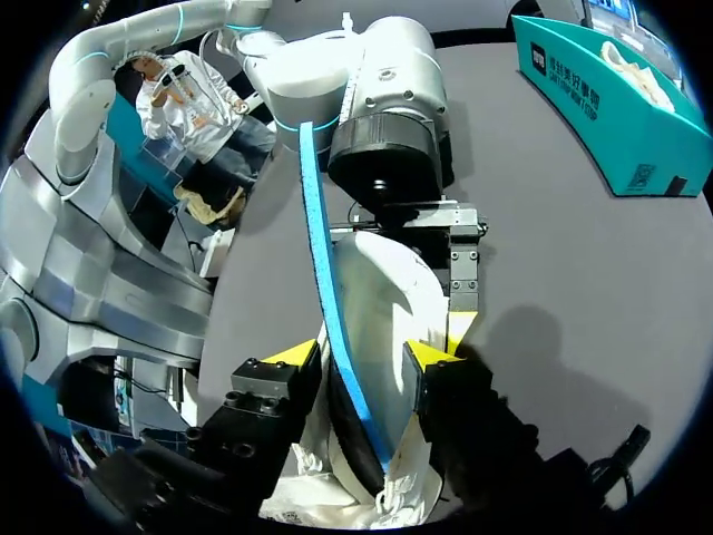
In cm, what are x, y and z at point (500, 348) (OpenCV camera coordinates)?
(11.8, 7.8, 16.4)

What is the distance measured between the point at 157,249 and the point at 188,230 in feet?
0.65

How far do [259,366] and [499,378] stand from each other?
18.1 cm

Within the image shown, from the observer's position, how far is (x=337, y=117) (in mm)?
272

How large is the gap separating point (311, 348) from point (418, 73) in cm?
23.0

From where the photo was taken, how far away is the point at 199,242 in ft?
3.16

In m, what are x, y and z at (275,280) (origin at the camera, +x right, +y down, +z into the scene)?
(-0.118, 0.033, 0.312)

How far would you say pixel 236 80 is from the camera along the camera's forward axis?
1.80 metres

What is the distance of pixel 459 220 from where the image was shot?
0.15m

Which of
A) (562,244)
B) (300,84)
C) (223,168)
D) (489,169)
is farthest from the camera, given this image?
(223,168)

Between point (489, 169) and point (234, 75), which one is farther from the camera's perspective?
point (234, 75)

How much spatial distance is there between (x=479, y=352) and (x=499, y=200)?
0.16 meters

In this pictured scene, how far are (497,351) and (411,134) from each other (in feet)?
0.59

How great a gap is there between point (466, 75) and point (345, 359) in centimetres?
55.7

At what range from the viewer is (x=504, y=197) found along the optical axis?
0.723 feet

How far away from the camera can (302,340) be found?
0.25m

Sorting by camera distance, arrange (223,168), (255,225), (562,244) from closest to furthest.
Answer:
(562,244)
(255,225)
(223,168)

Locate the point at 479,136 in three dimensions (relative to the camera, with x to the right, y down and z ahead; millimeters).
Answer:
(166, -168, 271)

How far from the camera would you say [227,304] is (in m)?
0.34

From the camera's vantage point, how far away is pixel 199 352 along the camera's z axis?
57.7 centimetres

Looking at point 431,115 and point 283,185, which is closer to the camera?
point 431,115

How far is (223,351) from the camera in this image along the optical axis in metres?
0.30

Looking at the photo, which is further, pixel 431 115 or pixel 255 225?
pixel 255 225
